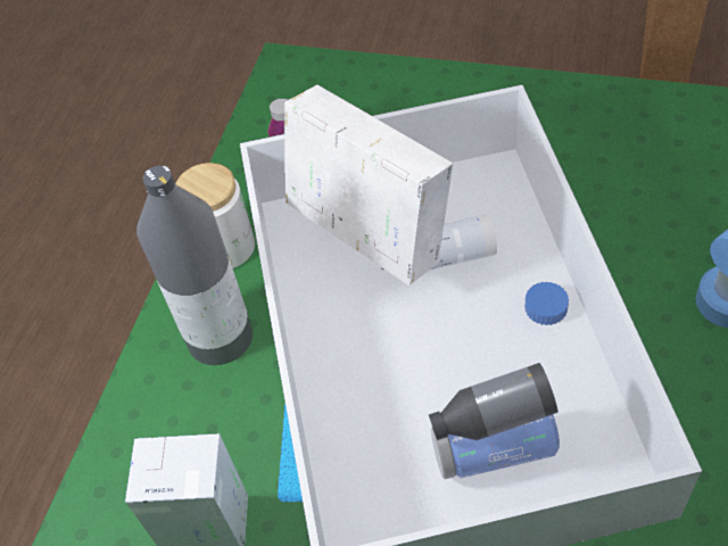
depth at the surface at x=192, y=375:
1.207 m.
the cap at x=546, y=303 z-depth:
1.197 m.
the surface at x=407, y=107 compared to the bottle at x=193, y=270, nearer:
The bottle at x=193, y=270.
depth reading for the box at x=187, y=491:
0.938 m.
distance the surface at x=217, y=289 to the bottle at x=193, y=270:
0.055 m.
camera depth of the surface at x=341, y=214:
1.203 m.
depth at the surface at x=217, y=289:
1.103 m.
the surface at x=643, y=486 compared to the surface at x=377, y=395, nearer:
The surface at x=643, y=486.
